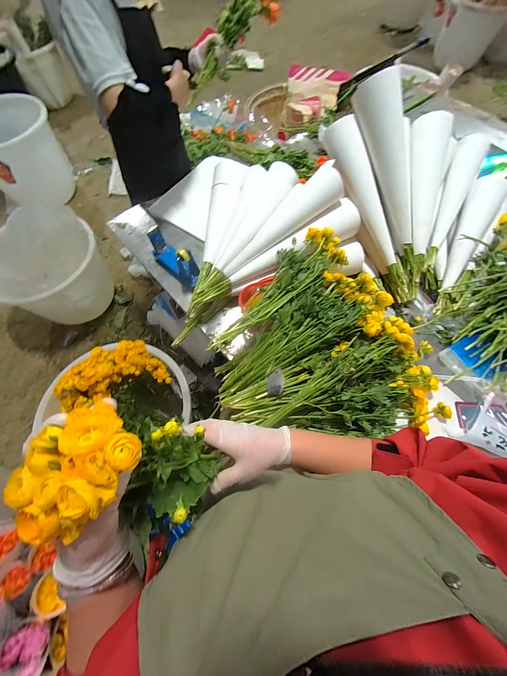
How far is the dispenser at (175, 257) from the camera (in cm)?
80.5
